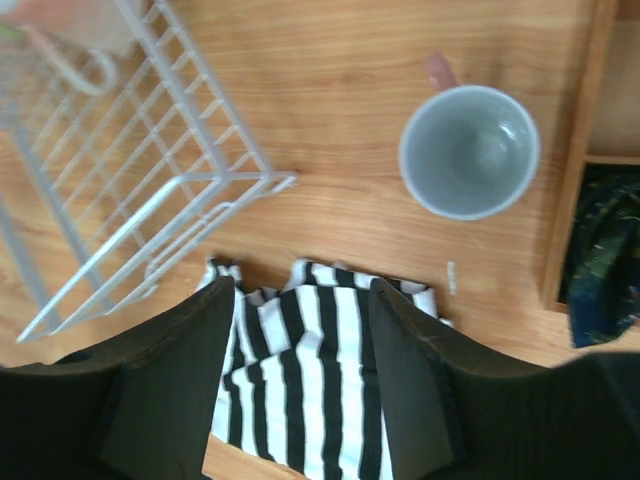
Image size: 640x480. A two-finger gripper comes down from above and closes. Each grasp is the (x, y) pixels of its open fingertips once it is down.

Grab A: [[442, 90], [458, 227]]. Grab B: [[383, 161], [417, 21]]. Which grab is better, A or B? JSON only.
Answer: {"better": "A", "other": "slips"}

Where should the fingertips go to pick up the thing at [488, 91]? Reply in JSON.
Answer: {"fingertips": [[439, 219], [513, 90]]}

